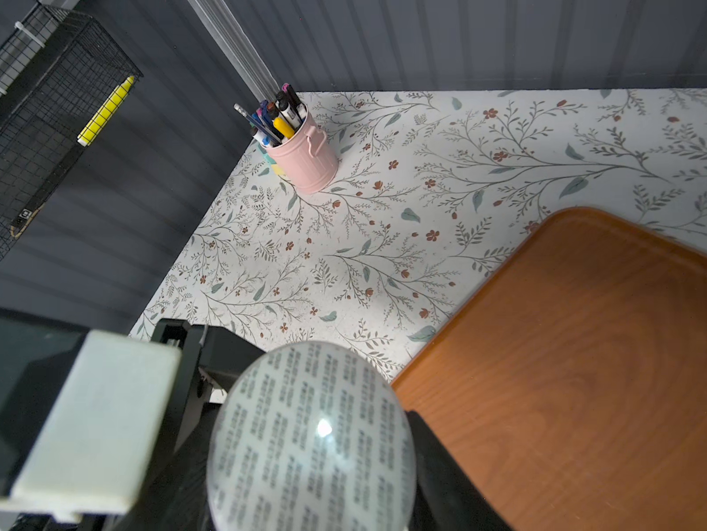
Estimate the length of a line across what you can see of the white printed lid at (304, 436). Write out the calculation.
Physical span ≈ 4.7 cm
Edge pixels: (211, 436), (411, 436)
Span in the image = 411 - 211 = 200 px
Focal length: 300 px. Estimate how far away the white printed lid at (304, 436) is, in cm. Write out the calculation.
Distance = focal length * physical span / span in the image = 300 * 4.7 / 200 = 7.0 cm
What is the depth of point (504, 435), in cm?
27.7
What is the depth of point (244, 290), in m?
0.536
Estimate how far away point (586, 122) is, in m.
0.358
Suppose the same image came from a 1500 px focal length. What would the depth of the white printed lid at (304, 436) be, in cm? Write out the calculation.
Distance = focal length * physical span / span in the image = 1500 * 4.7 / 200 = 35.2 cm
